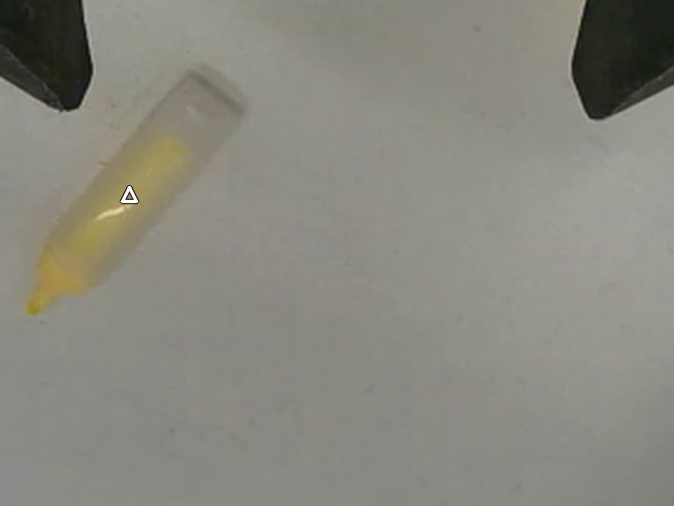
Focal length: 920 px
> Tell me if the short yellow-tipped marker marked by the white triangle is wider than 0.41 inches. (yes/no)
Yes.
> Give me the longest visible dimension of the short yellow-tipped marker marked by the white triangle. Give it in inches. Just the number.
4.1
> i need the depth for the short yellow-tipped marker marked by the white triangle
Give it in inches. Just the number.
12.0
